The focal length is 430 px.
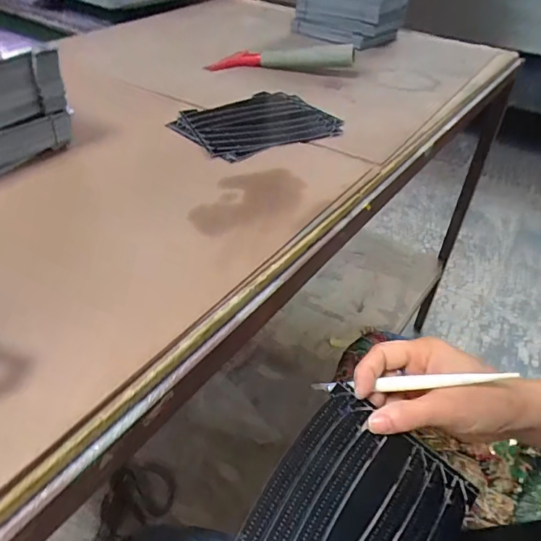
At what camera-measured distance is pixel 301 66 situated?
0.64 meters

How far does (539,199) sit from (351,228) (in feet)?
5.06

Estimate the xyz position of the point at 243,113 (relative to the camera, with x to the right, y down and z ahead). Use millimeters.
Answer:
(-33, -191, 530)

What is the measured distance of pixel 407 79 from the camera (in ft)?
2.04

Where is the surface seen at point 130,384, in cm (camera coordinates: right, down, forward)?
(-8.1, 6.6, 25.2)

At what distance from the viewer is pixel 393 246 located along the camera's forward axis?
42.34 inches

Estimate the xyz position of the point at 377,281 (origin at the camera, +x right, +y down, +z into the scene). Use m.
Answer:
(0.255, 0.027, 1.033)

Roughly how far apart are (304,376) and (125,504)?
0.36 metres

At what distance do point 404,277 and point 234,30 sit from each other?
644mm

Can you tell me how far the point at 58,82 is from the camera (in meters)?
0.42

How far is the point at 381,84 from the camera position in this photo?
24.39 inches

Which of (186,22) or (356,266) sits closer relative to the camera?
(186,22)

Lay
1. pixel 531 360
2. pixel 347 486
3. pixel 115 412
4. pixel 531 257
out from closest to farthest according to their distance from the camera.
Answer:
pixel 115 412 → pixel 347 486 → pixel 531 360 → pixel 531 257

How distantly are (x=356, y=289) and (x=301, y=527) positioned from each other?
0.77 m

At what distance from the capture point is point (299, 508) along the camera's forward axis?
0.29 metres

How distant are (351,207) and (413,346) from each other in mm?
148

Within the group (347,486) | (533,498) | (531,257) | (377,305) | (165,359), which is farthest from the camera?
(531,257)

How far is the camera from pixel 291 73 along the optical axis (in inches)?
25.62

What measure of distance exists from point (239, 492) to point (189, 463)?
0.09 meters

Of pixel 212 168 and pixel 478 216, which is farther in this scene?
pixel 478 216

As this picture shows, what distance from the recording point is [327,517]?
287mm

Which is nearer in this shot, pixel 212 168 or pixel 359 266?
pixel 212 168

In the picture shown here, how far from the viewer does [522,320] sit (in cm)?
126.0
